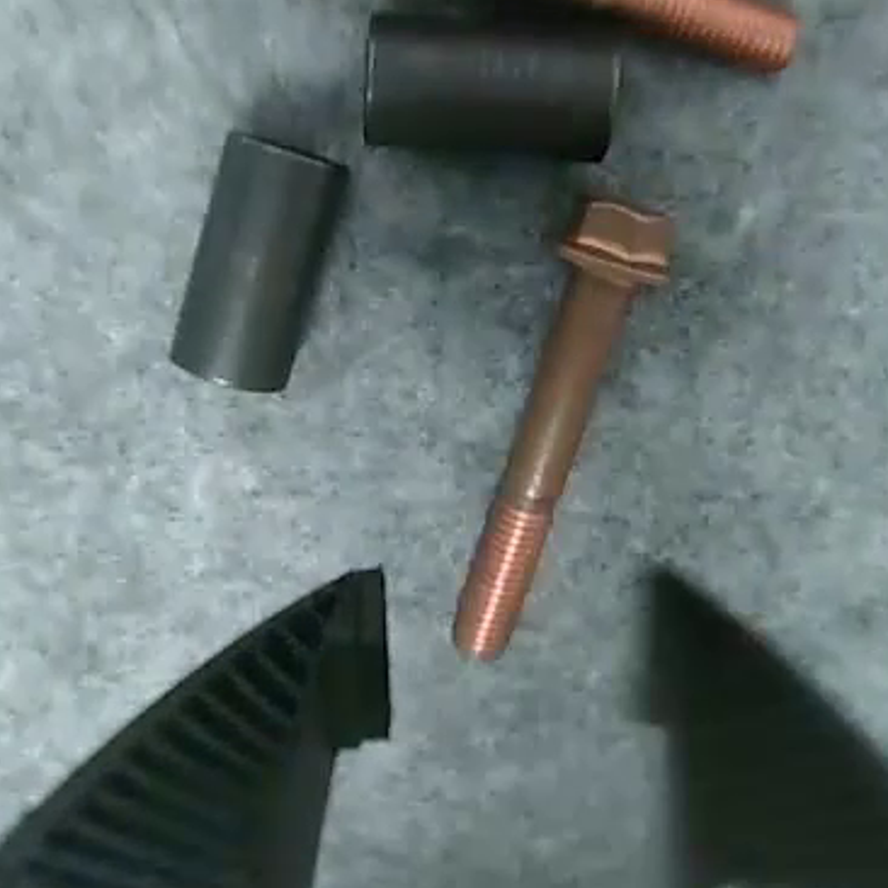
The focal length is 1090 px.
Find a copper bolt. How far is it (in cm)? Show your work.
Position in the image: (559, 418)
Endpoints: (499, 652), (630, 207)
Apparent size = √((630 − 499)² + (652 − 207)²) = 464 px
Real size ≈ 7.3 cm
Depth = focal length × real size ÷ apparent size = 1090 × 7.3 ÷ 464 = 17.1 cm
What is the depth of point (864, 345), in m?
0.17
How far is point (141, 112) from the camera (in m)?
0.16
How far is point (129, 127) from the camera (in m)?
0.16
